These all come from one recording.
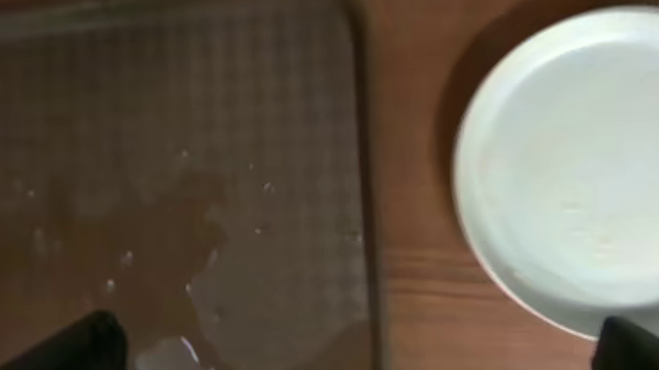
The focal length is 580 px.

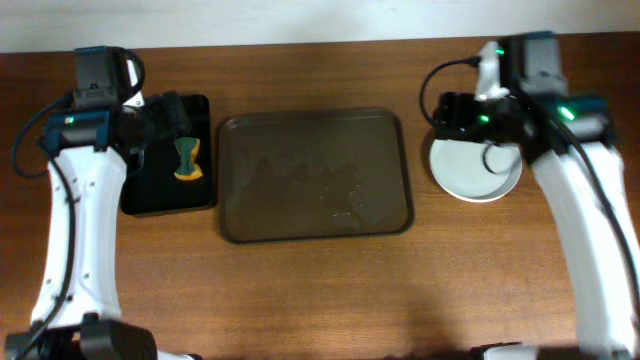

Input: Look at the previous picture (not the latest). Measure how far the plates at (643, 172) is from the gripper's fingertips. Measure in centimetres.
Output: roughly 29.6 cm
